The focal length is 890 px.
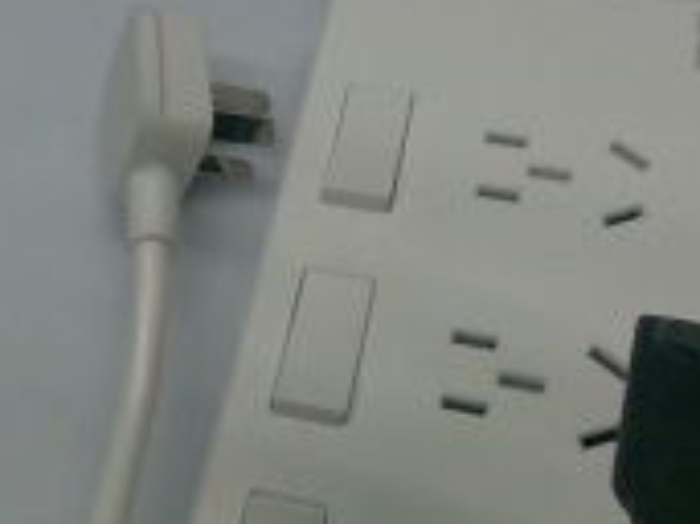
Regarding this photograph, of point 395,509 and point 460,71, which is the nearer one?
point 395,509

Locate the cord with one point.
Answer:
(120,497)

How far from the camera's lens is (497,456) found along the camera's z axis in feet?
0.517

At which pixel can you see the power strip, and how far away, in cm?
(542,354), 16.6 cm

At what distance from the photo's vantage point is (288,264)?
17.4 cm

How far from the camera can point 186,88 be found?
183 mm

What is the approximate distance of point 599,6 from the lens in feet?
0.664

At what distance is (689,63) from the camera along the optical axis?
19.6 cm

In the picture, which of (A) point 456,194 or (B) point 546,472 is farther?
(A) point 456,194

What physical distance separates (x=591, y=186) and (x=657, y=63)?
3.3 cm

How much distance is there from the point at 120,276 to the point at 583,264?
98mm

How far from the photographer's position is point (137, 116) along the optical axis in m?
0.178

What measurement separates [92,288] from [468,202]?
8.5cm

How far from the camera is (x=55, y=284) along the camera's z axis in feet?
0.648

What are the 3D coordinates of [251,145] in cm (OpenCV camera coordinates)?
(-2.4, -2.8, 21.5)

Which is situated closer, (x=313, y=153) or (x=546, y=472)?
(x=546, y=472)

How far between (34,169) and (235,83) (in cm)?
5.4

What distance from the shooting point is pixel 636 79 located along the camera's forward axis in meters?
0.194

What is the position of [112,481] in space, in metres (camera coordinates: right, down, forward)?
(-0.043, 0.040, 0.156)
